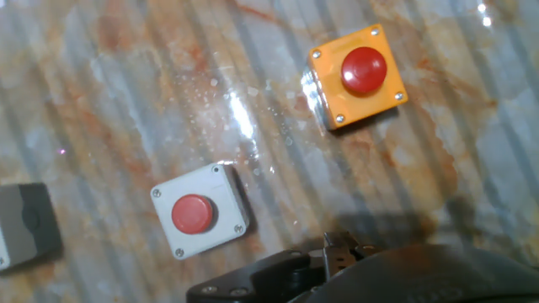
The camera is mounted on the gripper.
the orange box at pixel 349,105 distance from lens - 36 centimetres.
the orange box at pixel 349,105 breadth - 7 centimetres.
